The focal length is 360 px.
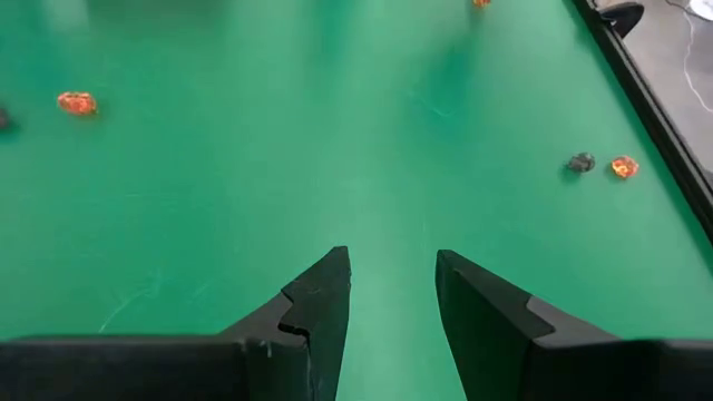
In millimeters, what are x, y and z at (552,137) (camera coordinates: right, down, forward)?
(210, -71, 396)

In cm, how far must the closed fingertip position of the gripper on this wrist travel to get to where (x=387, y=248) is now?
18.0

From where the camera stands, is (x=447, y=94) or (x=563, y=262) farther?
(x=447, y=94)

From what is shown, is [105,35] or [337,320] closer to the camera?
[337,320]

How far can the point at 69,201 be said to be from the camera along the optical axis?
0.258 meters

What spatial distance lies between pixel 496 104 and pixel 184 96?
32.2 centimetres

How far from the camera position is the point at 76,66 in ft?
1.045

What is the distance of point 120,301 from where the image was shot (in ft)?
0.760

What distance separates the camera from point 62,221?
0.250 meters

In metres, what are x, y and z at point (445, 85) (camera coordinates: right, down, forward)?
(0.094, -0.130, 0.403)

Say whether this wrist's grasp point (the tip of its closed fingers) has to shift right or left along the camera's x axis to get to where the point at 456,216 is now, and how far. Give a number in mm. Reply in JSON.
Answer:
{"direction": "right", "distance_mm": 73}

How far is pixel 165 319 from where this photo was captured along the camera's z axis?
23.2 centimetres

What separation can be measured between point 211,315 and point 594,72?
54.0 cm

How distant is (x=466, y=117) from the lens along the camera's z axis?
383 millimetres

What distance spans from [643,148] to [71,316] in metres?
0.563

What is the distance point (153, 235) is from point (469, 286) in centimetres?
24.9

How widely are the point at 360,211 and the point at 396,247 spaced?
0.042 meters

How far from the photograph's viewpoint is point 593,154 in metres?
0.397

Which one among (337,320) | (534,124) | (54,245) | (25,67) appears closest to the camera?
(337,320)

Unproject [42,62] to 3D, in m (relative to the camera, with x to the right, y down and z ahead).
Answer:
(-0.278, -0.121, 0.313)

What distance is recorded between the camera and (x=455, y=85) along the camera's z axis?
0.406 meters

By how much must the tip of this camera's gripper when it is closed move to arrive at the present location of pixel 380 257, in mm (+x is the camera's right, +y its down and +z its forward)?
(5, 25, 174)

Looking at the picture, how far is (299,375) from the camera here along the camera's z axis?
5.6 centimetres

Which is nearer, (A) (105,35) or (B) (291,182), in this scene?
(B) (291,182)

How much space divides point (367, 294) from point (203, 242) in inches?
4.93

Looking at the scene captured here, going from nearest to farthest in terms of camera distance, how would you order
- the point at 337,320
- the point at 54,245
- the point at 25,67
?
the point at 337,320, the point at 54,245, the point at 25,67

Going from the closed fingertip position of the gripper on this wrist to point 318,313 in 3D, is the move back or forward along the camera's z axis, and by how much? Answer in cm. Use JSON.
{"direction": "back", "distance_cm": 4.2}
